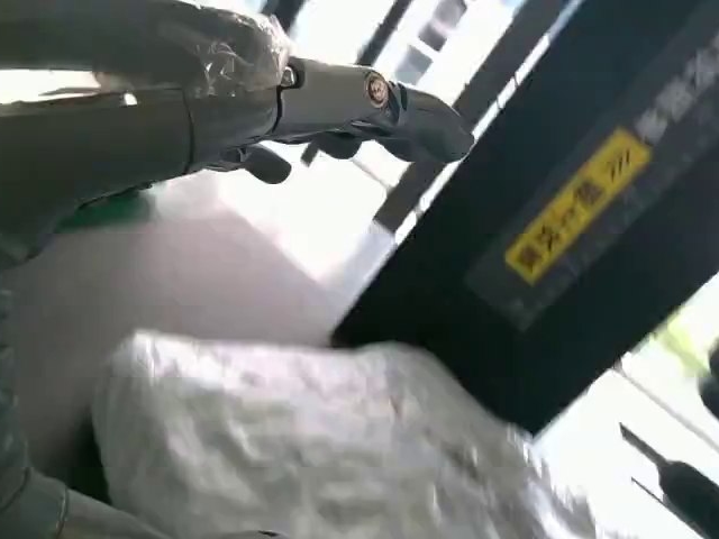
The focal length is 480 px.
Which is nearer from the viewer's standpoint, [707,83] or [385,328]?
[707,83]

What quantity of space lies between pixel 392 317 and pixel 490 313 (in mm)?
64

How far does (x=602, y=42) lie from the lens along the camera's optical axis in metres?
0.254

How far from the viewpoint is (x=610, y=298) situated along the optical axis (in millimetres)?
272

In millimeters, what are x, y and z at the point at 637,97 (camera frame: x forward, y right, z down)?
(252, 143, -89)

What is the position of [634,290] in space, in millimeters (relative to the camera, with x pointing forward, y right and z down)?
(267, 150, 11)

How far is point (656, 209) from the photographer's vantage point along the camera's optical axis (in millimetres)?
256

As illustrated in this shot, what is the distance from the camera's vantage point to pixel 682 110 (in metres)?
0.245

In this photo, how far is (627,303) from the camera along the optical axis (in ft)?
0.884

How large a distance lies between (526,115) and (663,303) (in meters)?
0.127

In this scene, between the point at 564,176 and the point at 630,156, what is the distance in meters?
0.033

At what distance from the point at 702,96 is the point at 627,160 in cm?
4.3

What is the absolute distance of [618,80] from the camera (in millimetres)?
254

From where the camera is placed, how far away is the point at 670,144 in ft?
0.818

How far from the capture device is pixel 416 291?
0.316 metres

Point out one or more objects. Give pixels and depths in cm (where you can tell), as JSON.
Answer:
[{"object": "parcel", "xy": [309, 448]}, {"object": "black post", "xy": [588, 225], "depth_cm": 27.0}]
